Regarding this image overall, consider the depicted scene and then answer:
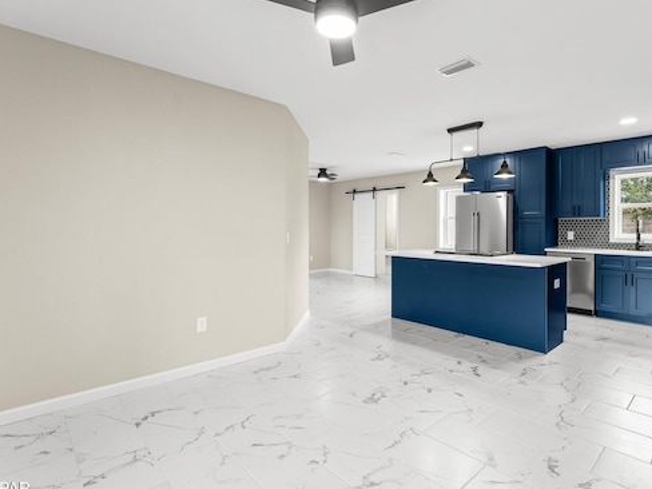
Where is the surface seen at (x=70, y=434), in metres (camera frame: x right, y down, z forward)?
(-1.48, 1.11, 2.38)

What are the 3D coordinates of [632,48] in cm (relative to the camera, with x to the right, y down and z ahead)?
(214, -136, 233)

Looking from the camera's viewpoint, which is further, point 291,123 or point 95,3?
point 291,123

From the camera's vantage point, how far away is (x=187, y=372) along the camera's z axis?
321 centimetres

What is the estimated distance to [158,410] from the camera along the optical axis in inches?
103

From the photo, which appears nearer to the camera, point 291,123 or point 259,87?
point 259,87

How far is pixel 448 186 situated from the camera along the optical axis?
7.37m

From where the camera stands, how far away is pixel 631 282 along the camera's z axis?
4.43 m

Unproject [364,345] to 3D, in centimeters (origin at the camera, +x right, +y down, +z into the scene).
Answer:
(42, 104, 386)

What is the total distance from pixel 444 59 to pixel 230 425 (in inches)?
114

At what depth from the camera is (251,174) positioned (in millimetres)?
3561

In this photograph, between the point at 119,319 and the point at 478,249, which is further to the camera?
the point at 478,249

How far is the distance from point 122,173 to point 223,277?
3.76 ft

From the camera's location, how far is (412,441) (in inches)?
83.1

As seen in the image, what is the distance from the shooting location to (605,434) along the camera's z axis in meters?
2.07

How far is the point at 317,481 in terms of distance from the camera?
1838 mm

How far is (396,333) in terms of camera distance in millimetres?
4279

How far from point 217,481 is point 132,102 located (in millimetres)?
2622

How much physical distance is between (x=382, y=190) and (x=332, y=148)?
3.05 meters

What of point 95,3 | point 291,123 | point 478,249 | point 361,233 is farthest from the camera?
point 361,233

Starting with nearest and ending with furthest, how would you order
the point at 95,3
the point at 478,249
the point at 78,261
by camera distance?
the point at 95,3 → the point at 78,261 → the point at 478,249

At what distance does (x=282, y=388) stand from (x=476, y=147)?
449 cm

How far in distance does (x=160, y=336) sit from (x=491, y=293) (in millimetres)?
3164
